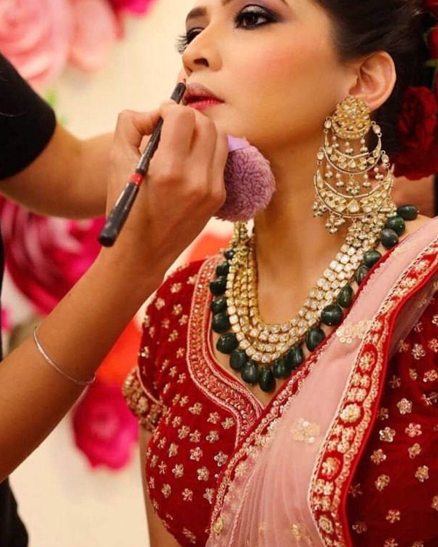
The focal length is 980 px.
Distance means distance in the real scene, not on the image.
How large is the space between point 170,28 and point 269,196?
1.27 metres

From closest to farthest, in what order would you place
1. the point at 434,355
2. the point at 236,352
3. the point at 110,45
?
1. the point at 434,355
2. the point at 236,352
3. the point at 110,45

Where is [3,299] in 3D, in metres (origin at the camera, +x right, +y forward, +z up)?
(-0.50, 2.28, -0.06)

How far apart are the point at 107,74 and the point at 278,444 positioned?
1448 mm

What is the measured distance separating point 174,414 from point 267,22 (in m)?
0.52

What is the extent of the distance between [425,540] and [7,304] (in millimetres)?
1435

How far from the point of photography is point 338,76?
1.25 m

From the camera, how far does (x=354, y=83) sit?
127cm

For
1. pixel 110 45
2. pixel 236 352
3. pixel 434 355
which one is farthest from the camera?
pixel 110 45

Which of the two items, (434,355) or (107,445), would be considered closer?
(434,355)

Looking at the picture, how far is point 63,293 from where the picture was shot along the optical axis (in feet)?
7.60

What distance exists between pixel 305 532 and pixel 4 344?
1399 millimetres

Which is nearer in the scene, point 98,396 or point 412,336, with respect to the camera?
point 412,336

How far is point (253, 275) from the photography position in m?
1.36

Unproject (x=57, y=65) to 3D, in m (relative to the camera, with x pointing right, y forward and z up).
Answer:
(-0.37, 2.26, 0.48)

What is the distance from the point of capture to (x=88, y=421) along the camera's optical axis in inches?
92.5

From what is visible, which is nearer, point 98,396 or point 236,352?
point 236,352

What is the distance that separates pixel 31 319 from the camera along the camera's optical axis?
7.55ft

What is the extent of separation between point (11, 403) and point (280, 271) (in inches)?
15.8

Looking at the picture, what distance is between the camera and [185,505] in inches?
48.4

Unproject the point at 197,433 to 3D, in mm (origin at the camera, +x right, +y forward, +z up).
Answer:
(-27, 1242, -202)

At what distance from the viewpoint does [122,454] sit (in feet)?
7.74

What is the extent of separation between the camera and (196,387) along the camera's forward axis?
1.30 meters
